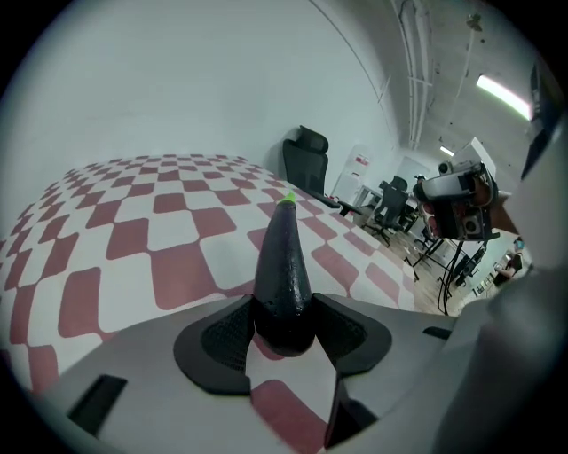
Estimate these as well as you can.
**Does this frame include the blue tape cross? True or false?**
False.

**Which is nearer to us in this shot, the point at <358, 281> or the eggplant? Don't guess: give "not visible" if it isn't shown.**
The eggplant.

